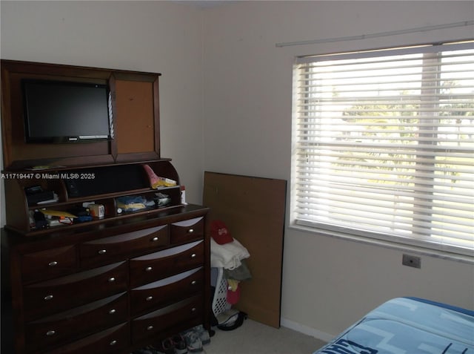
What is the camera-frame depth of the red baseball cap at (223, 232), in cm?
332.8
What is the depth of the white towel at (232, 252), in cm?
321.9
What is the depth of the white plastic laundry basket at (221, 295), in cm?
328.7
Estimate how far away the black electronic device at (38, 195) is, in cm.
236.3
